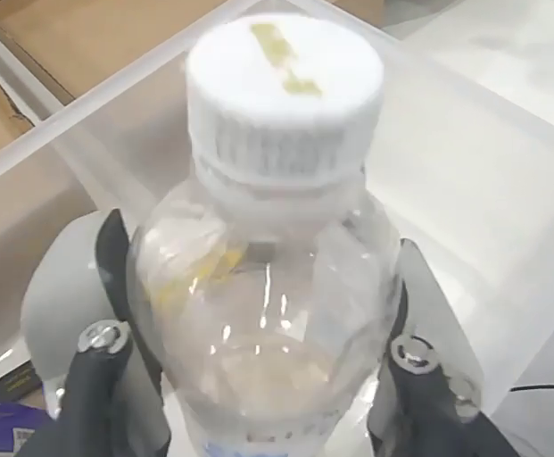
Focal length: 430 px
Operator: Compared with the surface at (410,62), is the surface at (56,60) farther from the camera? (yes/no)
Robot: yes
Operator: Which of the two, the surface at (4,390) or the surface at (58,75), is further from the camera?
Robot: surface at (58,75)
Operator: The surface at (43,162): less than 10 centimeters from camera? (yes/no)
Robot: no
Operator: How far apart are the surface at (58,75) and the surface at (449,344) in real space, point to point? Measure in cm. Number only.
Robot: 36.1
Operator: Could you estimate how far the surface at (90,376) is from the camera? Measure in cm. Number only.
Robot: 8.4
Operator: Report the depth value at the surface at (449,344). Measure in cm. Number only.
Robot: 9.9
